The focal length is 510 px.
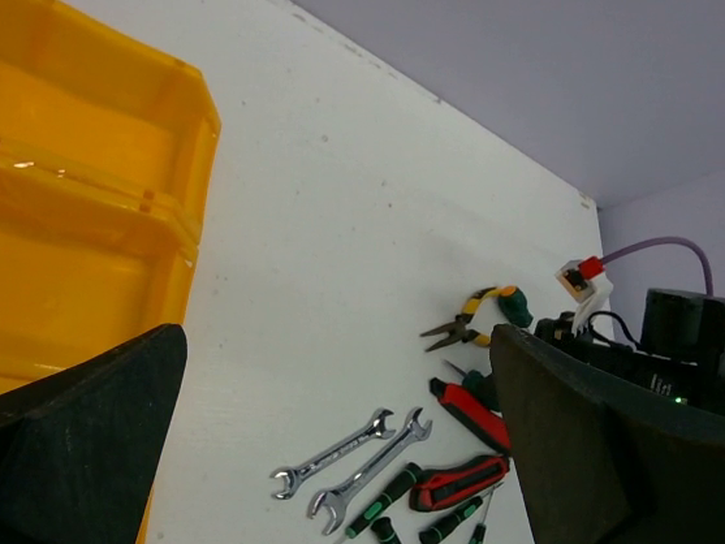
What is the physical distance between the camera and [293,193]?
50.7 cm

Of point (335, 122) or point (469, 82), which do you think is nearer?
point (335, 122)

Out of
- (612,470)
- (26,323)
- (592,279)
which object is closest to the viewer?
(612,470)

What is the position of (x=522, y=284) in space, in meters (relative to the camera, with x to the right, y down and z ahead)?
(0.230, 0.018, 0.731)

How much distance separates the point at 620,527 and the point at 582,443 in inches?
0.61

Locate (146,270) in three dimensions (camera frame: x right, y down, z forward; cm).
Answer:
(-16.4, -0.1, 38.3)

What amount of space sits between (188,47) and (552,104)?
51.2 cm

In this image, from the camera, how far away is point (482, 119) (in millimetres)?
770

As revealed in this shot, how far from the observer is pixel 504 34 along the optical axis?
62.2 cm

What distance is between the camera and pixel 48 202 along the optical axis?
0.307 meters

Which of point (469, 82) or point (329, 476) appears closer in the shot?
point (329, 476)

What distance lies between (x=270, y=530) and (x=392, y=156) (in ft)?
1.394

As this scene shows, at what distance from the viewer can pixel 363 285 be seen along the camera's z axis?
53.5 centimetres

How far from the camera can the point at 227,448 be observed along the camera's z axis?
397 mm

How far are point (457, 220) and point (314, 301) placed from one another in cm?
26.8

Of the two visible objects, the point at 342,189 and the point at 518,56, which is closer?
the point at 342,189

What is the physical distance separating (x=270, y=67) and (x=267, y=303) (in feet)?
0.837

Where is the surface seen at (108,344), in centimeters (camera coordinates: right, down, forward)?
(-18.2, 5.2, 35.9)

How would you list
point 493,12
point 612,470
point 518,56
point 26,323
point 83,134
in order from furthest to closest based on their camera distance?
1. point 518,56
2. point 493,12
3. point 83,134
4. point 26,323
5. point 612,470

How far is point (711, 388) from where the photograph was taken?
41.3 cm

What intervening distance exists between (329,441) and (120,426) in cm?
37.0

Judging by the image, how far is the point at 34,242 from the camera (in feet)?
1.129

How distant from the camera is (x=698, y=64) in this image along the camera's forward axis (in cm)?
65.7
